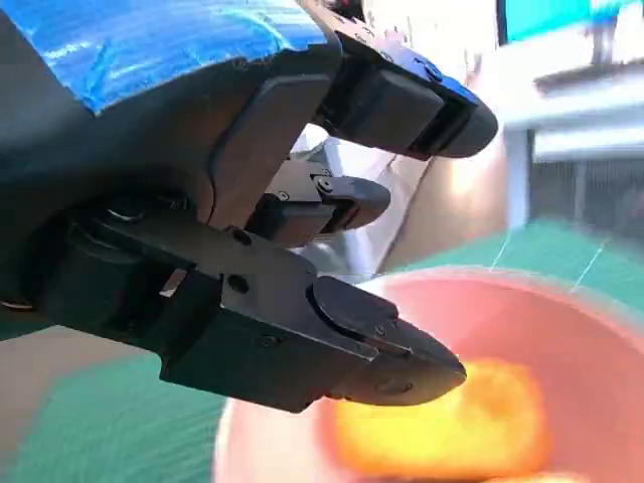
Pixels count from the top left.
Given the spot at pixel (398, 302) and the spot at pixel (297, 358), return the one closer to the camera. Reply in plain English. The spot at pixel (297, 358).
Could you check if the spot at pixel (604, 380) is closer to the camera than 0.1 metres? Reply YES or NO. NO
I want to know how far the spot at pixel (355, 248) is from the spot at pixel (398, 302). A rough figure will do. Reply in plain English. 1.05 metres
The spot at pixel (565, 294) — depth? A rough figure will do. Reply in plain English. Looks like 0.21 metres.
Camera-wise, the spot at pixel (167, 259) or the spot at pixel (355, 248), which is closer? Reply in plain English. That's the spot at pixel (167, 259).
